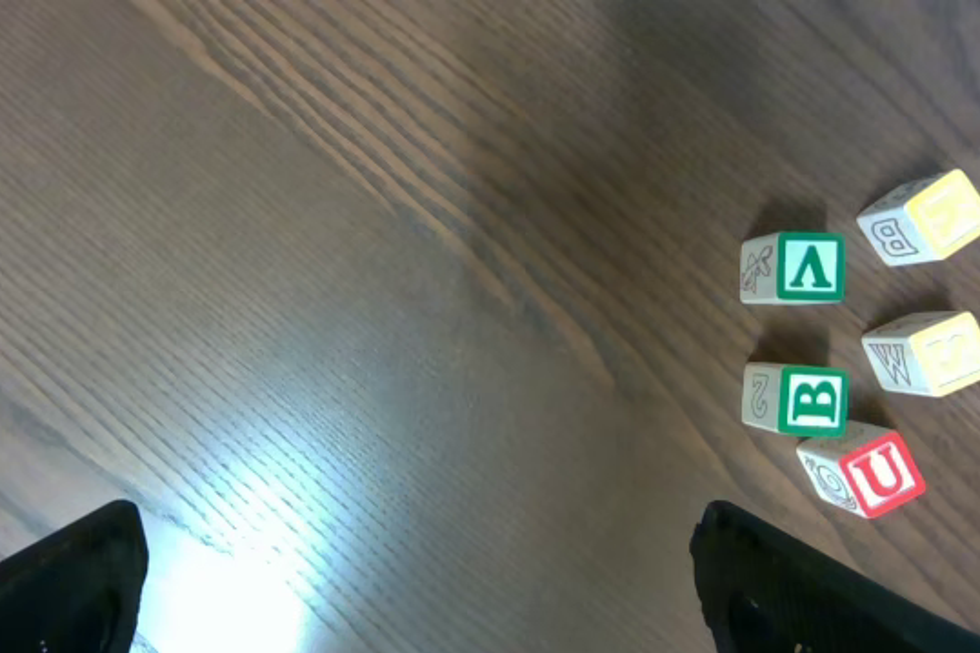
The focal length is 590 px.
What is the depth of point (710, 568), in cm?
8.8
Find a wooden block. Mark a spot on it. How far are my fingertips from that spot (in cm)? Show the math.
Where the fingertips would meet: pixel (407, 537), depth ≈ 9.5 cm
Wooden block: pixel (928, 217), depth ≈ 25.9 cm
Ahead = object depth − fingertip depth = 25.9 − 9.5 = 16.4 cm
Right of the fingertips ≈ 22.9 cm
Down from the fingertips ≈ -8.3 cm
Distance = √(ahead² + right² + down²) = √(16.4² + 22.9² + (-8.3)²) = 29.4 cm
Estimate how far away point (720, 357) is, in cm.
29.0
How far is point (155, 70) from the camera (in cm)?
29.5
